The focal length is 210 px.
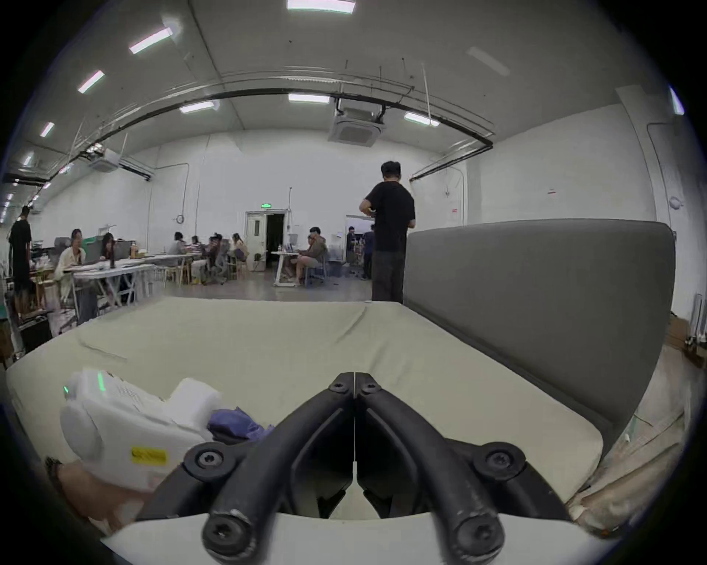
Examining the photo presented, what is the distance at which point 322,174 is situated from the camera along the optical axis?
668.0cm

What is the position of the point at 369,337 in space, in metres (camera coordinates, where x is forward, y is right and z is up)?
(0.852, 0.066, -0.230)

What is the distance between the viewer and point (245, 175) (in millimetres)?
6086

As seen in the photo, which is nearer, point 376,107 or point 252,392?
point 252,392

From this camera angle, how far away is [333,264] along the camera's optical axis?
20.563ft

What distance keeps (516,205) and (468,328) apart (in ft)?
22.976

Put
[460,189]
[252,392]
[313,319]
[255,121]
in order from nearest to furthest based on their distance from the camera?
1. [252,392]
2. [313,319]
3. [255,121]
4. [460,189]

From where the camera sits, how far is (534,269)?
0.493 m

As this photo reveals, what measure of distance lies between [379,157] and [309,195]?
3.018 m

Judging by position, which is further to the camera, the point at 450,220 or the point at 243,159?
the point at 450,220

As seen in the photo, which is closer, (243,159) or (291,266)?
(291,266)

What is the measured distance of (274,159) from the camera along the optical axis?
20.376 feet

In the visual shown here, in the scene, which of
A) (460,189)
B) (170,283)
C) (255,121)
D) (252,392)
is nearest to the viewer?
(252,392)

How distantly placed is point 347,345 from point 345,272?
18.845 ft

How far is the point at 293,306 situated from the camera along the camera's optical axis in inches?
49.17

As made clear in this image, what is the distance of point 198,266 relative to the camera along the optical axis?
389.3 cm

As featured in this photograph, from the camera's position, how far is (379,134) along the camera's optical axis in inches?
140.07

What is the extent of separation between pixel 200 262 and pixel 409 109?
5.437m

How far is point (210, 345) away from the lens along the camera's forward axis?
2.102 feet

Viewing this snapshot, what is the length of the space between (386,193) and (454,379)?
5.447 ft

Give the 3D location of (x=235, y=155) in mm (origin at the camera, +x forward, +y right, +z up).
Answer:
(5851, -4220, 4565)

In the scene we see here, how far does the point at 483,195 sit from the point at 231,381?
885.4 centimetres

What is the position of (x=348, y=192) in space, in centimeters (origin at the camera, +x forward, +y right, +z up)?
(697.9, -16.9, 318.1)
